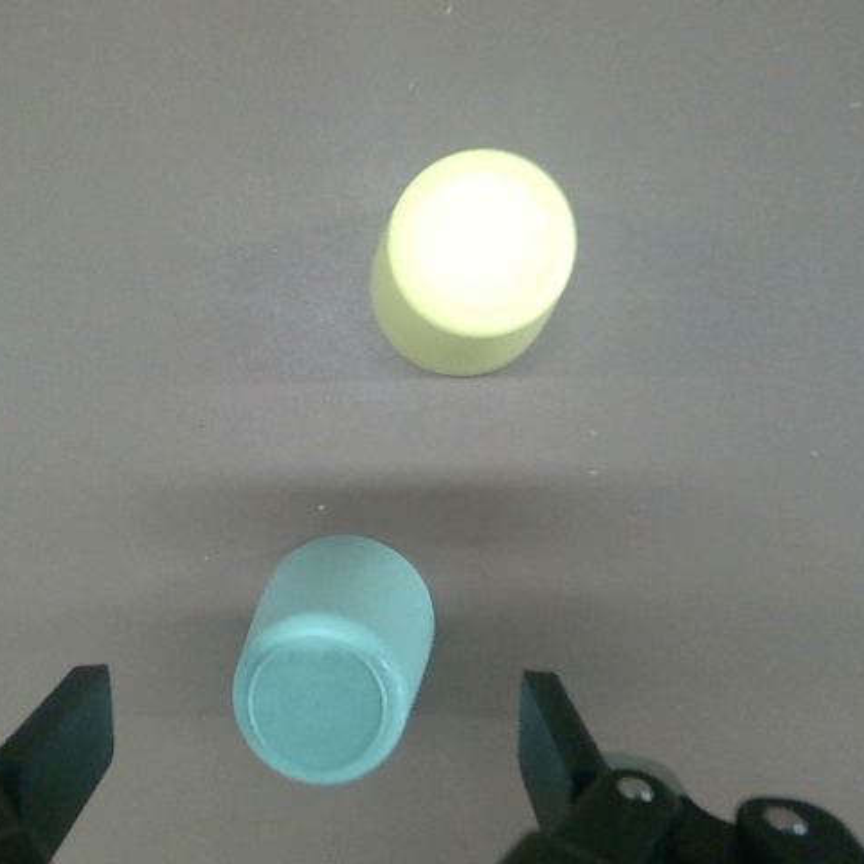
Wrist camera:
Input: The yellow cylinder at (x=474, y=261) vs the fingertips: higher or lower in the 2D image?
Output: higher
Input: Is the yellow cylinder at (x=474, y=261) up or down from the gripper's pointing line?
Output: up
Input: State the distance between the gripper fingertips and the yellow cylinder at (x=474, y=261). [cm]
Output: 12.7 centimeters
